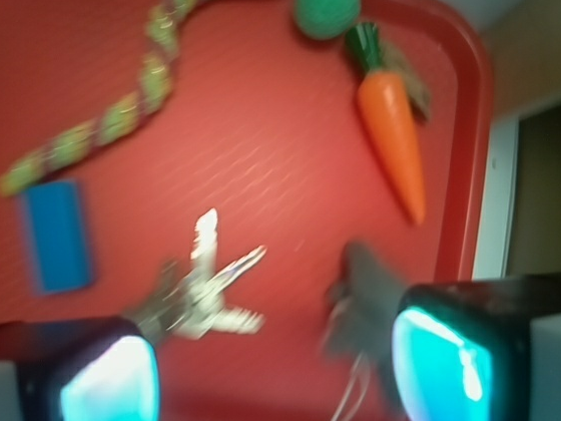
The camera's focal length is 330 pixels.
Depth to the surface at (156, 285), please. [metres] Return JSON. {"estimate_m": 0.218}
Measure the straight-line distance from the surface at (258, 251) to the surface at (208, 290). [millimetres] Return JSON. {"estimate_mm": 43}
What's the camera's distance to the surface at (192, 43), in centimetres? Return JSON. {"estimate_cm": 23.3}
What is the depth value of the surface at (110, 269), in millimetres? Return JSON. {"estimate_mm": 216}
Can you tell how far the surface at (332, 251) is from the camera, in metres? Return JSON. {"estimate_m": 0.235}
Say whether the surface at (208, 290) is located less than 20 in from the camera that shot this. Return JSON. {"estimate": true}
